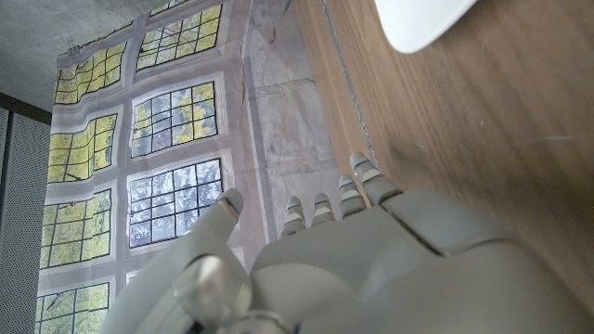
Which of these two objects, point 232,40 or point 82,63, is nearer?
point 232,40

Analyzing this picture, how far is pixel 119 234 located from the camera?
0.55m

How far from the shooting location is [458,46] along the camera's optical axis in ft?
0.34

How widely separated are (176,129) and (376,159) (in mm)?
558

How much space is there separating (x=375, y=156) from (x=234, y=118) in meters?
0.43

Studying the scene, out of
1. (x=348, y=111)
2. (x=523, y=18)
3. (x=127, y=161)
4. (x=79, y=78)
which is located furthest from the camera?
(x=79, y=78)

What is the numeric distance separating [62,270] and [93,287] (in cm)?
11.5

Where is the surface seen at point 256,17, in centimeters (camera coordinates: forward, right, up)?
(64.7, -11.3, 44.7)

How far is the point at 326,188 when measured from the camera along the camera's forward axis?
515mm

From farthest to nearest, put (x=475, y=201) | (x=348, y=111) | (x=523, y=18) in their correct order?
(x=348, y=111), (x=475, y=201), (x=523, y=18)

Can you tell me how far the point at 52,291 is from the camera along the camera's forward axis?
0.55 m

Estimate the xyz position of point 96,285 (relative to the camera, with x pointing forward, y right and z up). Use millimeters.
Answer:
(542, -515, -272)

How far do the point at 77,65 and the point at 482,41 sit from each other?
45.81 inches

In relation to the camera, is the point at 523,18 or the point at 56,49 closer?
the point at 523,18

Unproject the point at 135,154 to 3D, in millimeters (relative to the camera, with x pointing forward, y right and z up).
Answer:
(597, -453, 48)

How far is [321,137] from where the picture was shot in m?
0.55

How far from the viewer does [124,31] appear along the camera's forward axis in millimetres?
767

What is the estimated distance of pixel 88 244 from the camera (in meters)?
0.60

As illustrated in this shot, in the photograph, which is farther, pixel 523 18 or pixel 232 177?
pixel 232 177

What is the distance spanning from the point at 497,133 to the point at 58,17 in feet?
4.48

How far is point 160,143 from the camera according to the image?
59.0 cm

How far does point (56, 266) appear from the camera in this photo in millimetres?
569

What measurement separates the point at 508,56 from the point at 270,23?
0.69 metres
